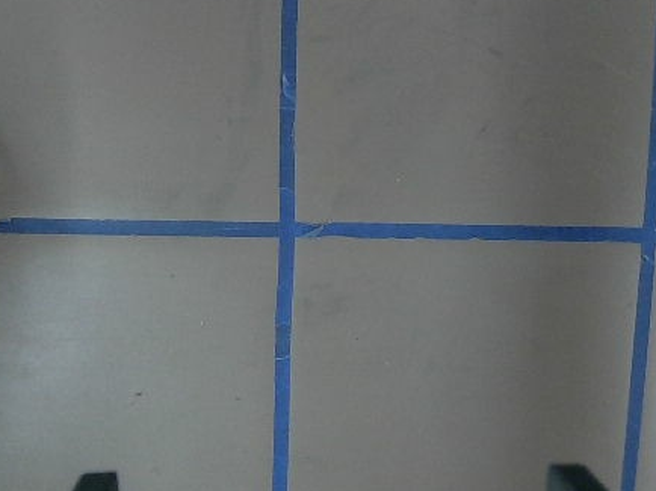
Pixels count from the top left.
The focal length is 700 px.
The image puts pixel [439, 21] at a depth of 0.445 meters.
The 3D distance between pixel [327, 476] and pixel [505, 296] comes to 0.169 meters.
Measured point to point, pixel [632, 243] and pixel [144, 490] are 0.362 meters apart.
Between pixel [479, 65] and pixel [144, 43], the distance is 0.211 meters.
The distance from the camera to pixel [144, 490] is 0.464 meters.
From the viewpoint of this photo, pixel [327, 476] is 0.476 meters away.
The image puts pixel [632, 243] at a depth of 0.478 meters.
From the lens, pixel [505, 296] is about 0.473 meters away.
